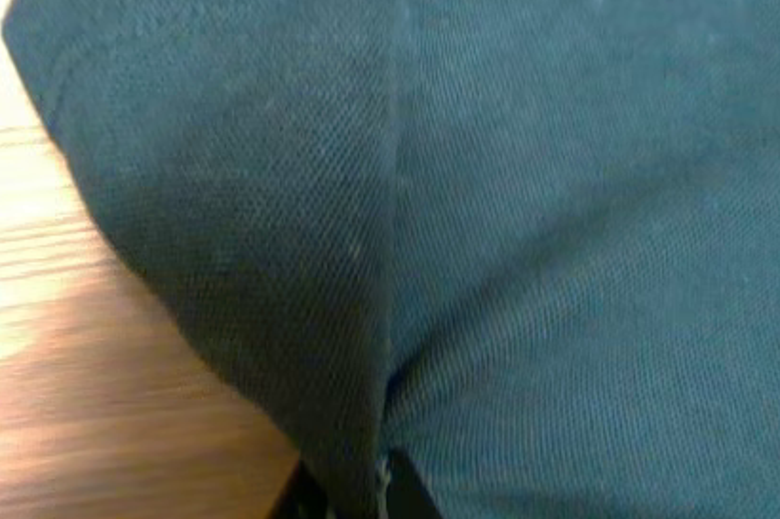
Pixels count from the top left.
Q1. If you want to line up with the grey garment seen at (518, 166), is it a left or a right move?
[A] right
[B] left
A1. [A] right

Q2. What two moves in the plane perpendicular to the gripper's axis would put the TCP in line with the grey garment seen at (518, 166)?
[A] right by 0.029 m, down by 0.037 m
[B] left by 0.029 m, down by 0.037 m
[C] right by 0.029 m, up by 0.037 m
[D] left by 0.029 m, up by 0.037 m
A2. [C] right by 0.029 m, up by 0.037 m

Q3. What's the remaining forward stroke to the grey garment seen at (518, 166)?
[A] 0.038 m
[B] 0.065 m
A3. [A] 0.038 m

